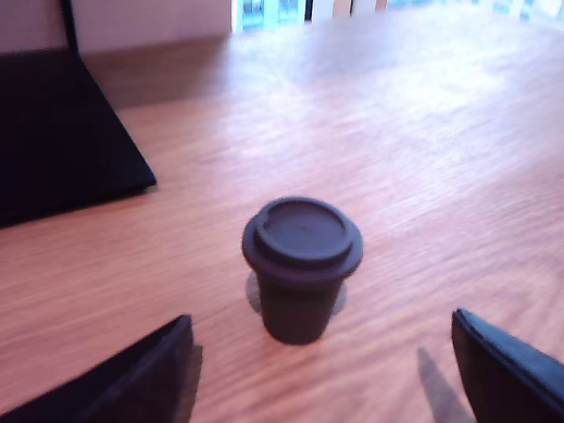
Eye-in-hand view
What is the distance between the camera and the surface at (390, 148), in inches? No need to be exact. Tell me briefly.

In camera coordinates, the surface at (390, 148) has a depth of 11 in.

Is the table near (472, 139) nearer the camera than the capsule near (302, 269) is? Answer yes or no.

No

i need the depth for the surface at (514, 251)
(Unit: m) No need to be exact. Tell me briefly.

Along the camera's viewing axis, the surface at (514, 251) is 0.21 m out.

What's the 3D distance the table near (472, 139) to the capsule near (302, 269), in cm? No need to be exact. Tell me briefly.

The distance from the table near (472, 139) to the capsule near (302, 269) is 20 cm.

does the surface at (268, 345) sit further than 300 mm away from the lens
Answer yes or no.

No

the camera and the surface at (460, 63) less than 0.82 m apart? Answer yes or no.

Yes

